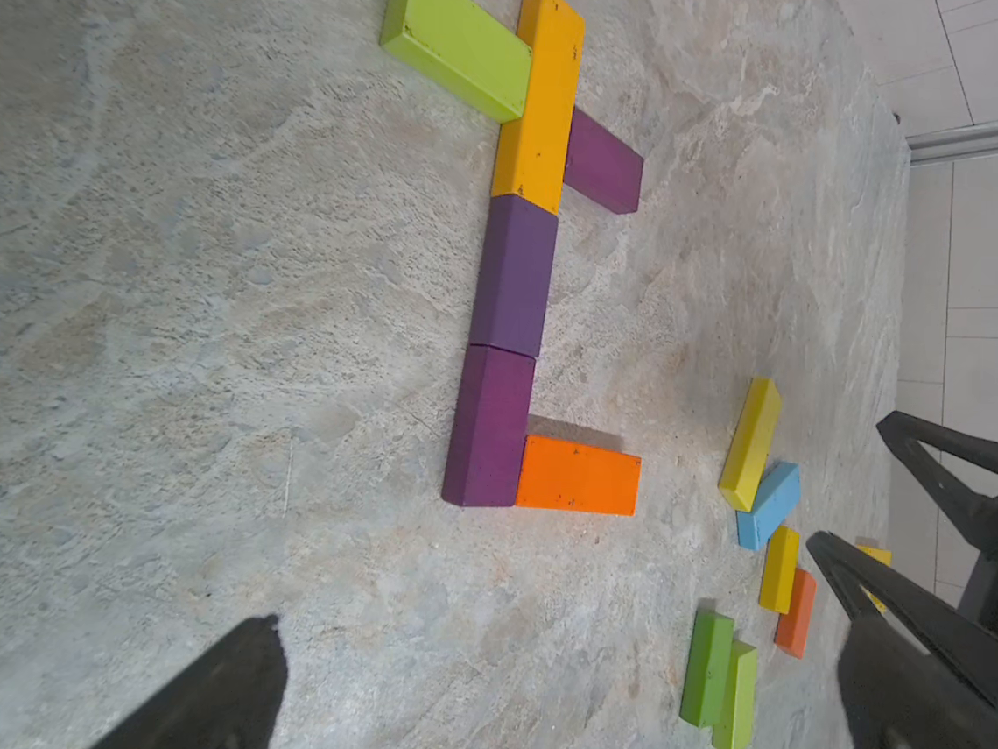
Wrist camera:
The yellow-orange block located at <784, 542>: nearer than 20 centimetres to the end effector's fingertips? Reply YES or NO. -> NO
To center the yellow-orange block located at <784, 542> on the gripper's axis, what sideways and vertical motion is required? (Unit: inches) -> right: 6.6 inches; down: 10.5 inches
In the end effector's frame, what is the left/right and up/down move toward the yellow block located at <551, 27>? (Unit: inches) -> left: 0.3 inches; up: 2.9 inches
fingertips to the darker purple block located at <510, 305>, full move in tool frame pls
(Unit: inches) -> left: 0.9 inches; down: 0.8 inches; forward: 6.0 inches
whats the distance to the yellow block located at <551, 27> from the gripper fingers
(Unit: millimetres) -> 230 millimetres
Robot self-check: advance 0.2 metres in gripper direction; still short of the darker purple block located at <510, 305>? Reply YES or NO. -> NO
